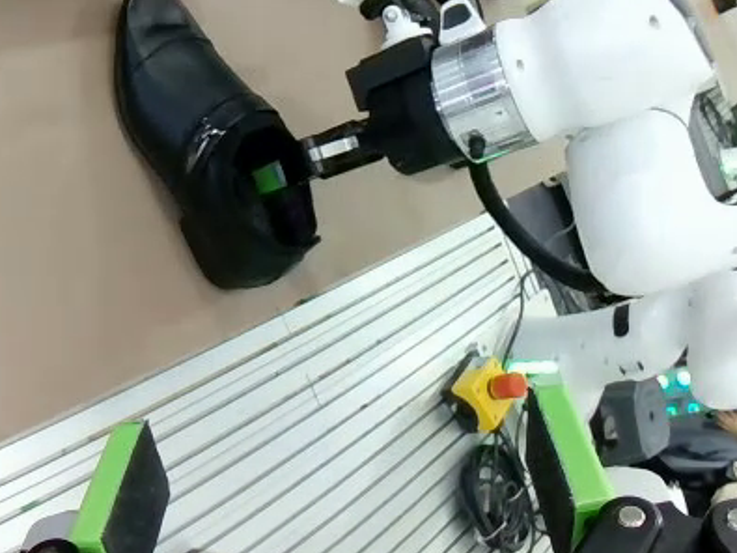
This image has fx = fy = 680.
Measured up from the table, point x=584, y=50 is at 33.0 centimetres.
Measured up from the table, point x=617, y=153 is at 32.1 centimetres.
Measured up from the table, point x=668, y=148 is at 35.0 centimetres.
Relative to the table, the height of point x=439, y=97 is 23.3 centimetres.
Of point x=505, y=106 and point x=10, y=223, point x=505, y=106 is higher.
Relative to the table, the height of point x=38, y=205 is 0.0 centimetres.
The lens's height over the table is 47.7 centimetres.
